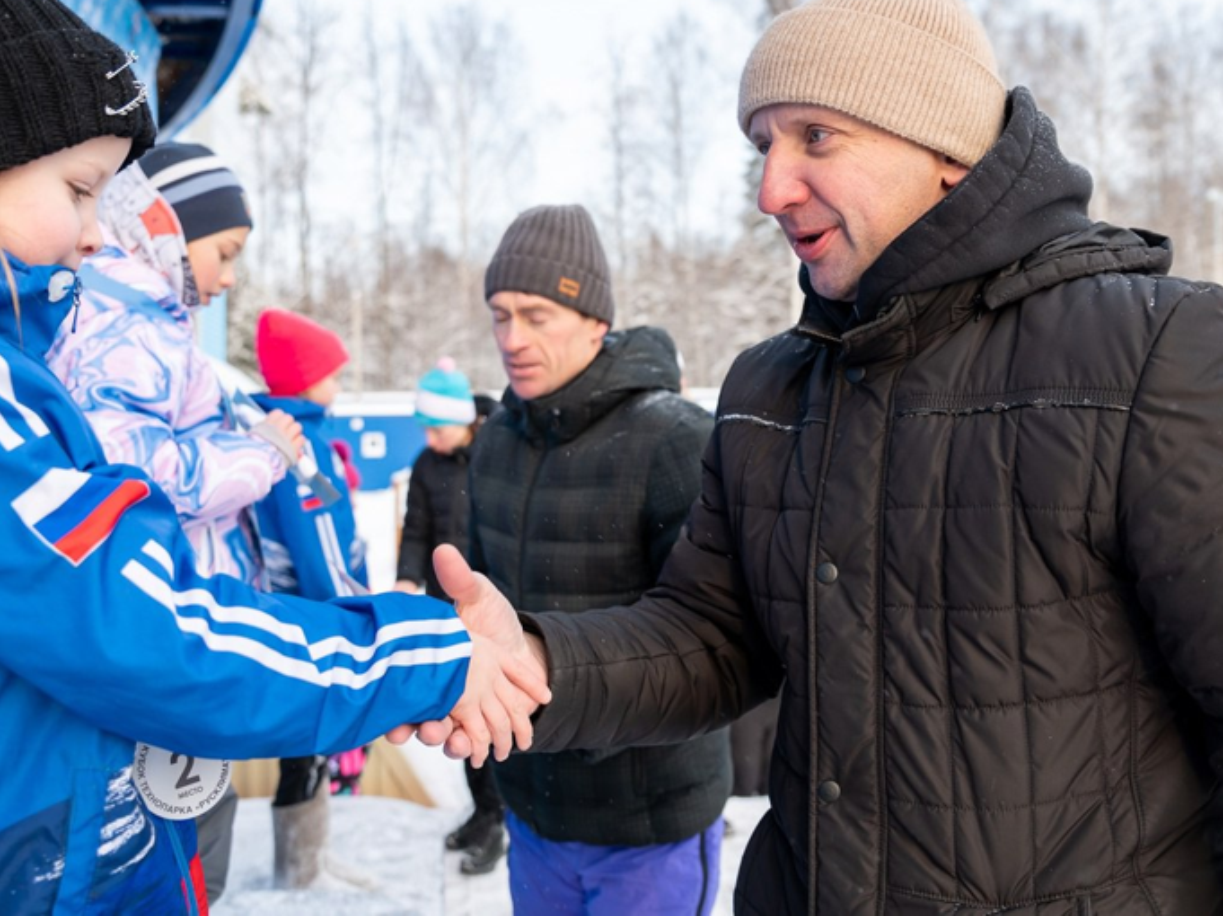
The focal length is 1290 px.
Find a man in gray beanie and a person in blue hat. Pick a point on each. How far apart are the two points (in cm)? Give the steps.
Man in gray beanie: pixel (582, 552), depth ≈ 197.1 cm
Person in blue hat: pixel (415, 561), depth ≈ 365.3 cm
Gap across the image ≈ 47.1 cm
Depth gap = 365.3 − 197.1 = 168.2 cm
Total distance = √(gap across the image² + depth gap²) = √(47.1² + 168.2²) = 174.7 cm
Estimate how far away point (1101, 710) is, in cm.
119.5
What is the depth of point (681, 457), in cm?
194.7
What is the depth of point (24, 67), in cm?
124.6
